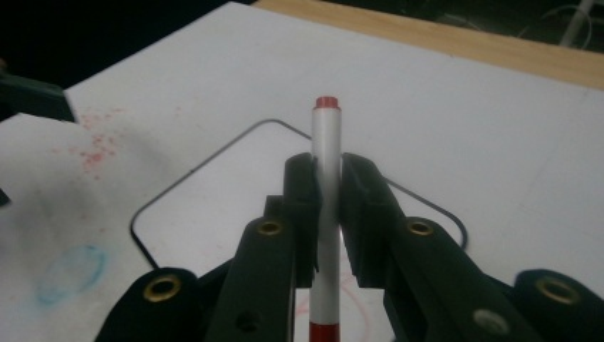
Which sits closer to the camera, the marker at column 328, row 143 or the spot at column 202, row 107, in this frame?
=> The marker at column 328, row 143
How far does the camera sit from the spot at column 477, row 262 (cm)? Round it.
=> 19 cm
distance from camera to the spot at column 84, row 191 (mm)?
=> 283 mm
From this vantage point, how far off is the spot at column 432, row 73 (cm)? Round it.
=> 32 cm
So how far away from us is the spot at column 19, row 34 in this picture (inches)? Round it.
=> 20 in
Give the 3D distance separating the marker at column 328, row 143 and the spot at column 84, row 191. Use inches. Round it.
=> 11 in
